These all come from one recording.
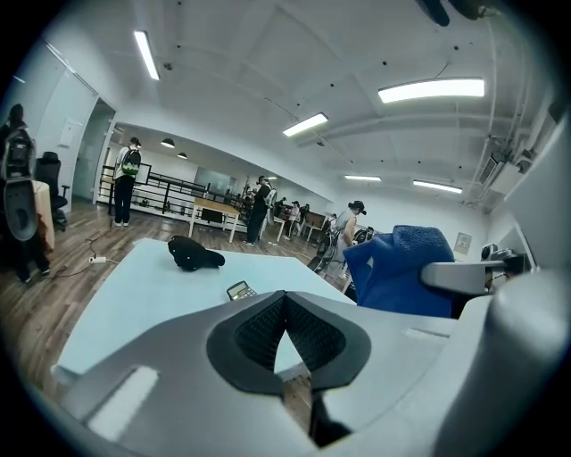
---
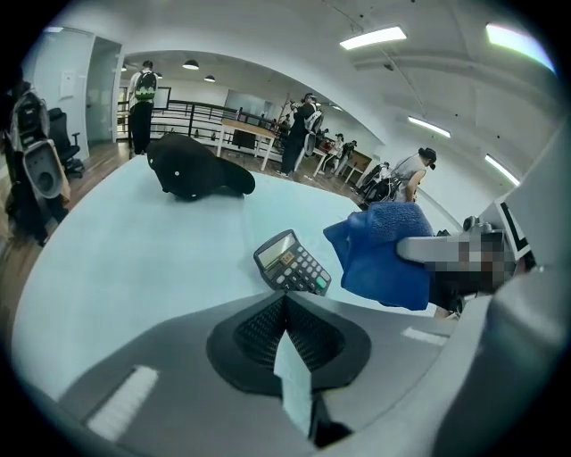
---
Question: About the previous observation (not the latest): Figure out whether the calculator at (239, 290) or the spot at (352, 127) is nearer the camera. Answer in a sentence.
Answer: It looks like the calculator at (239, 290) is nearer.

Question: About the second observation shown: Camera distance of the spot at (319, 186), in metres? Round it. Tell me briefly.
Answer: 3.3m or so.

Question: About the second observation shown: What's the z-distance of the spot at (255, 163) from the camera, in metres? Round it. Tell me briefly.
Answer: Close to 2.8m.

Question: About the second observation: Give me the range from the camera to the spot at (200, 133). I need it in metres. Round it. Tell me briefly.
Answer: About 3.0m.

